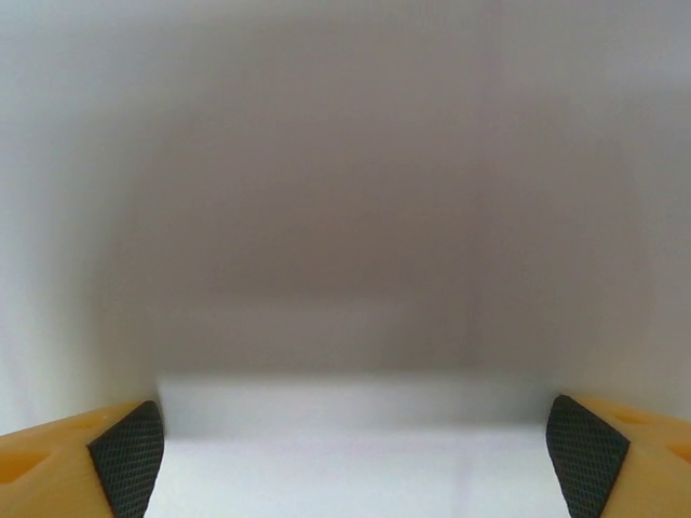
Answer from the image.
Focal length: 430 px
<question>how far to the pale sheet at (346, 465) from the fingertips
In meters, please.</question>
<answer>0.016 meters.</answer>
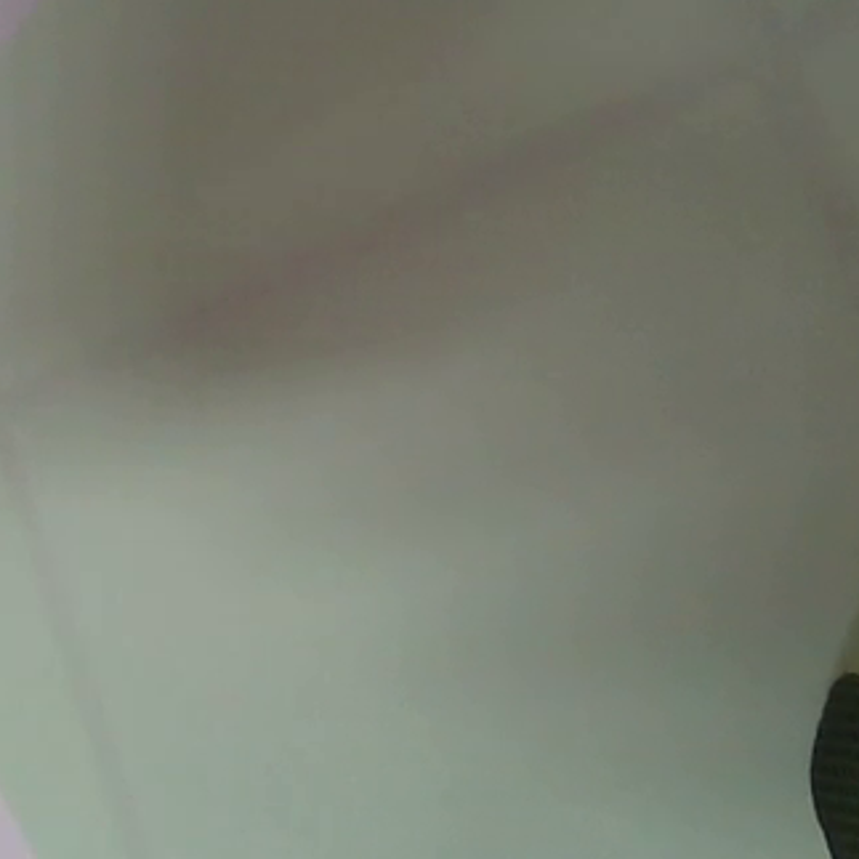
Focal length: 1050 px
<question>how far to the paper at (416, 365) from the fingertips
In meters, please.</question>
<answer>0.037 meters.</answer>
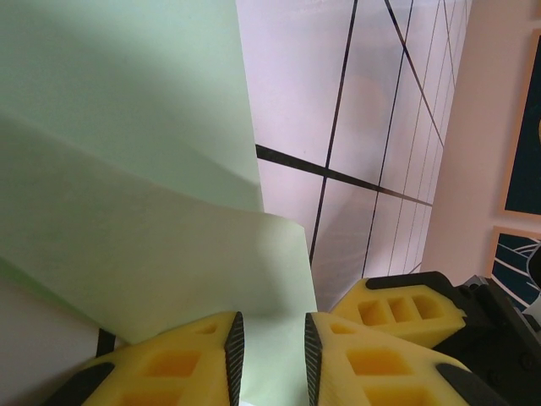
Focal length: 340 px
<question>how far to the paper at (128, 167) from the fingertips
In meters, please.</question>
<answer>0.058 meters.</answer>
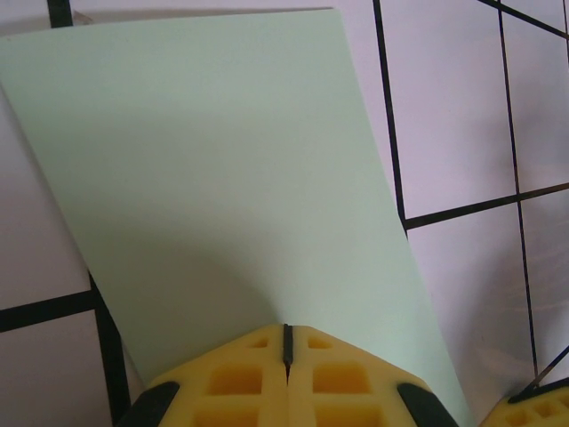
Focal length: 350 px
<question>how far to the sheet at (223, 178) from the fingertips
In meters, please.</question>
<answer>0.047 meters.</answer>
